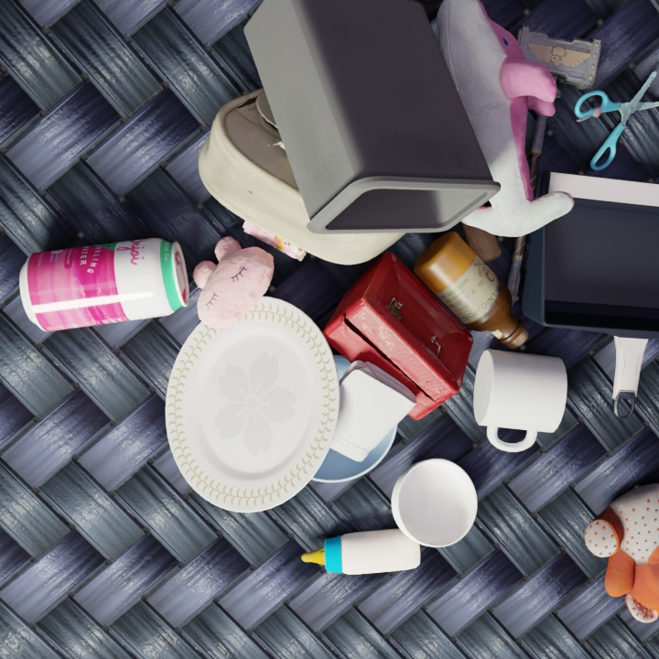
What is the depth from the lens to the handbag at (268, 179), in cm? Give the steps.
Edges: (219, 108), (371, 260)
Actual size across the view ~ 22.8 cm
Size in pixels = sqrt((371 - 219)**2 + (260 - 108)**2) = 215 px
Focal length ~ 840 px
Distance = focal length * actual size / size in pixels = 840 * 22.8 / 215 = 89.1 cm
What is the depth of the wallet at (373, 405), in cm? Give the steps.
Edges: (387, 372), (334, 450)
Actual size across the view ~ 10.4 cm
Size in pixels = sqrt((387 - 334)**2 + (450 - 372)**2) = 94 px
Distance = focal length * actual size / size in pixels = 840 * 10.4 / 94 = 92.9 cm
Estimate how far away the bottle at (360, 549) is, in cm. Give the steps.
Edges: (300, 558), (420, 548)
Actual size across the view ~ 14.9 cm
Size in pixels = sqrt((420 - 300)**2 + (558 - 548)**2) = 120 px
Distance = focal length * actual size / size in pixels = 840 * 14.9 / 120 = 104.3 cm
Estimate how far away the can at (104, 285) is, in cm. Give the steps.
Edges: (20, 295), (187, 273)
Actual size across the view ~ 18.8 cm
Size in pixels = sqrt((187 - 20)**2 + (295 - 273)**2) = 168 px
Distance = focal length * actual size / size in pixels = 840 * 18.8 / 168 = 94.0 cm
